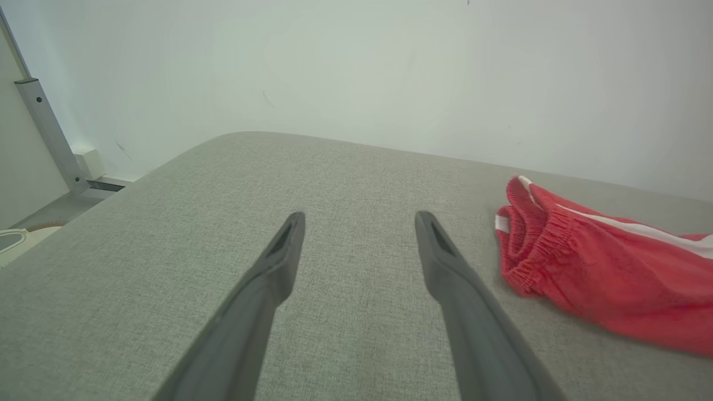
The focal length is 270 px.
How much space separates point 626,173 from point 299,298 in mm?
802

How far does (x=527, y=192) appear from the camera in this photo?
0.870ft

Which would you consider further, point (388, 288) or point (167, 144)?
point (167, 144)

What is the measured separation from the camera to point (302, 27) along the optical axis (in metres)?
0.54

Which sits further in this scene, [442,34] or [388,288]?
[442,34]

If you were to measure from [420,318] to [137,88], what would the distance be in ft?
2.71

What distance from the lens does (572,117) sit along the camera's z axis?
560 mm

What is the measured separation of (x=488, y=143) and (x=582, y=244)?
18.43 inches

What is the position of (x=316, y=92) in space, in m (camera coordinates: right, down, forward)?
(-0.090, -0.271, 0.599)

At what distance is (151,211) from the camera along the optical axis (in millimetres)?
275

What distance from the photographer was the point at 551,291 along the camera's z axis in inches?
8.19

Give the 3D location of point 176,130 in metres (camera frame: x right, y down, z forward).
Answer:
(-0.465, -0.216, 0.679)

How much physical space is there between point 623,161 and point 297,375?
806 millimetres

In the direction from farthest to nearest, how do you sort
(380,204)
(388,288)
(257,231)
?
(380,204), (257,231), (388,288)

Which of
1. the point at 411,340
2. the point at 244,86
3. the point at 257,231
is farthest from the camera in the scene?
the point at 244,86

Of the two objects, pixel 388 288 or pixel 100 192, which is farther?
pixel 100 192

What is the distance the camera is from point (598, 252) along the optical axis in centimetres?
19.6

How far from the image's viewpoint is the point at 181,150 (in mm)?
706

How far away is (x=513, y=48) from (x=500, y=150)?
209 mm

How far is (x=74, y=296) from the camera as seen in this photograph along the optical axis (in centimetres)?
19.3

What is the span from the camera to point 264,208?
0.28 metres

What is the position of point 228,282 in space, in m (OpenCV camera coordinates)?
(-0.102, 0.055, 0.210)

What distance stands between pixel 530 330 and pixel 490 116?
0.52 m
